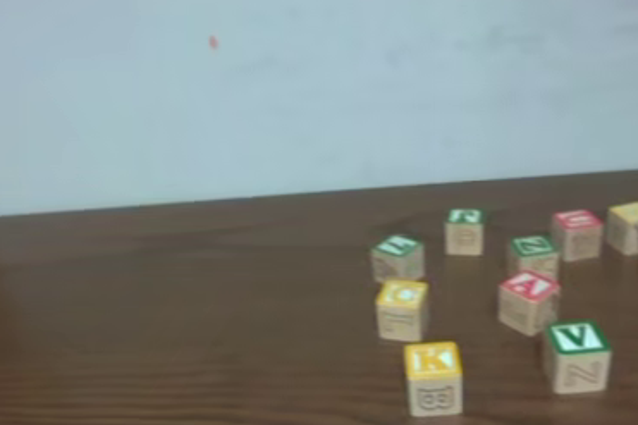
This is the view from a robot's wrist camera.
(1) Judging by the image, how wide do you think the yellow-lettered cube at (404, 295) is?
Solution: About 34 mm.
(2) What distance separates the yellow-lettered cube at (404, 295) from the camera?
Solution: About 380 mm.
